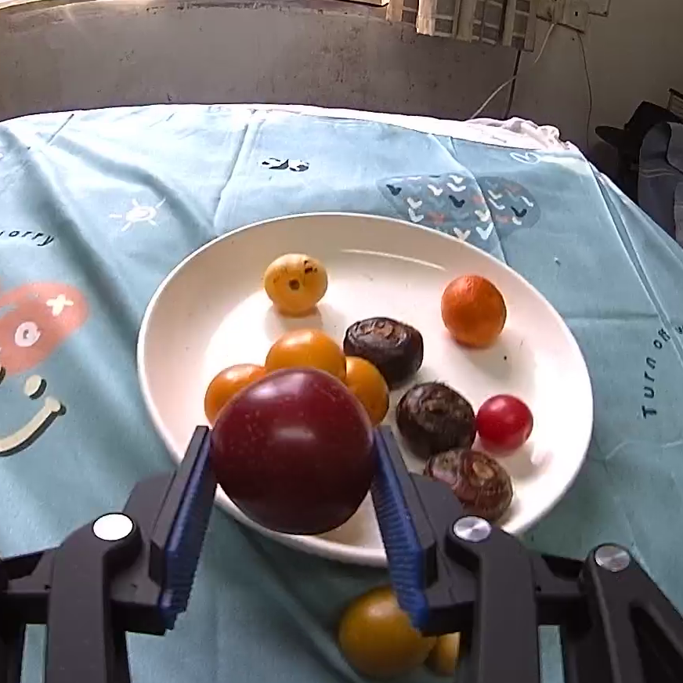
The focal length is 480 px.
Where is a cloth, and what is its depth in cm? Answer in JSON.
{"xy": [153, 172], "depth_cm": 42.6}
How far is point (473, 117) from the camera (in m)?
1.109
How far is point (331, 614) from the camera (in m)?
0.173
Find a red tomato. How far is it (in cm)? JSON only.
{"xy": [506, 420], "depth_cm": 22.3}
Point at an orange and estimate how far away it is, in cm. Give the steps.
Pixel: (475, 310)
Opposite edges: (473, 275), (473, 347)
Apparent size = 347 − 275 = 72 px
Physical size ≈ 4.5 cm
Depth = focal length × physical size ÷ apparent size = 480 × 4.5 ÷ 72 = 30.0 cm
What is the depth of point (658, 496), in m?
0.208
